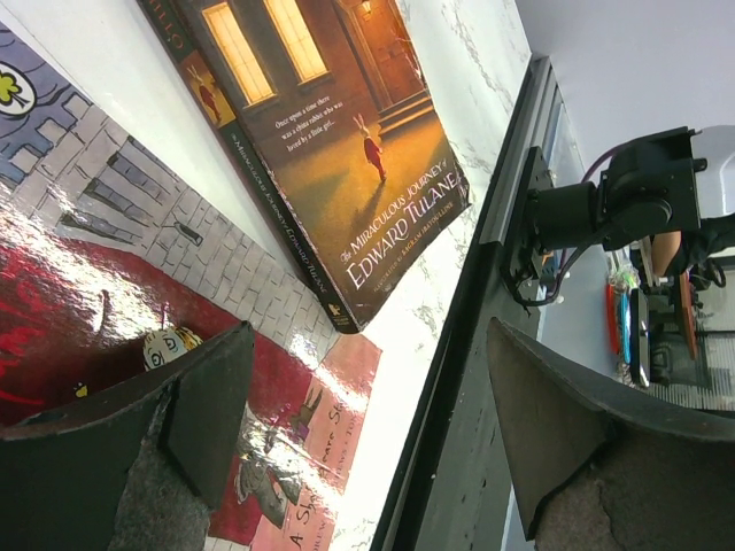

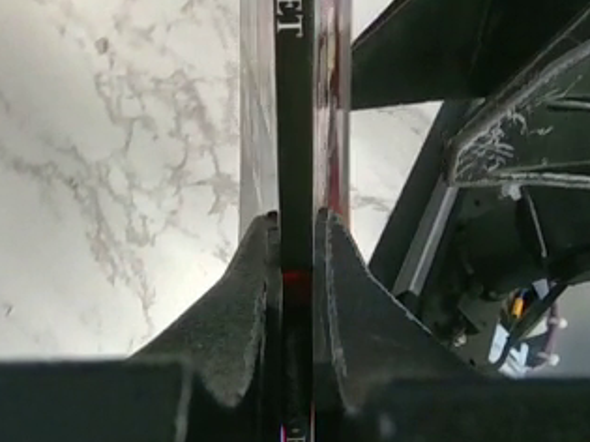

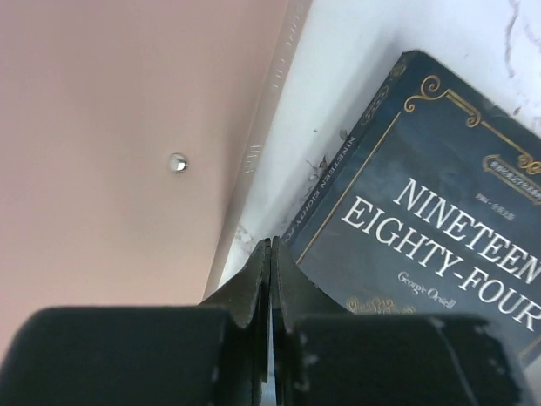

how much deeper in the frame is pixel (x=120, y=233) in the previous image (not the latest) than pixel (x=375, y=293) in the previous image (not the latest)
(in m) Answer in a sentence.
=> The depth of pixel (x=120, y=233) in the previous image (not the latest) exceeds that of pixel (x=375, y=293) in the previous image (not the latest) by 0.298 m.
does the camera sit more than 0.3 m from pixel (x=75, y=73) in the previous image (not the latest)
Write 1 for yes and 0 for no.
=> 1
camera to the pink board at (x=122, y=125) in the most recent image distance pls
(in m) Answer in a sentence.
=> From where the picture was taken, the pink board at (x=122, y=125) in the most recent image is about 0.140 m away.
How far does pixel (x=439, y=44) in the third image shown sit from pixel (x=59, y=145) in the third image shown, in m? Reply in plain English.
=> Straight-line distance, pixel (x=59, y=145) in the third image shown to pixel (x=439, y=44) in the third image shown: 0.171 m.
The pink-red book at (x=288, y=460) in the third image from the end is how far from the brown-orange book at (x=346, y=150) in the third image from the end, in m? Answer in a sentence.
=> A straight line from the brown-orange book at (x=346, y=150) in the third image from the end to the pink-red book at (x=288, y=460) in the third image from the end would be 0.138 m long.
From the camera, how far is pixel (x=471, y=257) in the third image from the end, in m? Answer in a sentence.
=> The z-distance from the camera to pixel (x=471, y=257) in the third image from the end is 0.370 m.
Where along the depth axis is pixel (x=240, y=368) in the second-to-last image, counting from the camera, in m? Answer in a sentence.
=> The depth of pixel (x=240, y=368) in the second-to-last image is 0.076 m.
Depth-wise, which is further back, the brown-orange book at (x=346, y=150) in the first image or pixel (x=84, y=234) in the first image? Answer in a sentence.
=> Comparing how far the brown-orange book at (x=346, y=150) in the first image and pixel (x=84, y=234) in the first image are from the camera, the farther is the brown-orange book at (x=346, y=150) in the first image.
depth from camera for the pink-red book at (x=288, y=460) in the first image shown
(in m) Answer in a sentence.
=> The pink-red book at (x=288, y=460) in the first image shown sits 0.183 m from the camera.
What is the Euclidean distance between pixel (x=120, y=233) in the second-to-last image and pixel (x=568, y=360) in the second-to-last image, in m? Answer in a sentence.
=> The estimated distance from pixel (x=568, y=360) in the second-to-last image to pixel (x=120, y=233) in the second-to-last image is 0.421 m.
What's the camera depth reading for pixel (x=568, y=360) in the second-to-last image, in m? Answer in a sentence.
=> Seen from the camera, pixel (x=568, y=360) in the second-to-last image lies at a depth of 0.638 m.
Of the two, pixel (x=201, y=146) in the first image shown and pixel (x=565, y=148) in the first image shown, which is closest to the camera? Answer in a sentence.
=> Of the two, pixel (x=201, y=146) in the first image shown and pixel (x=565, y=148) in the first image shown, the one nearest the camera is pixel (x=201, y=146) in the first image shown.
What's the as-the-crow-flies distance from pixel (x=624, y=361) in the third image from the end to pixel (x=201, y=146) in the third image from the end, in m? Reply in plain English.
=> Straight-line distance, pixel (x=624, y=361) in the third image from the end to pixel (x=201, y=146) in the third image from the end: 0.780 m.
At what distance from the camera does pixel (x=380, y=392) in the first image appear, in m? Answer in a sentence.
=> In camera coordinates, pixel (x=380, y=392) in the first image has a depth of 0.246 m.
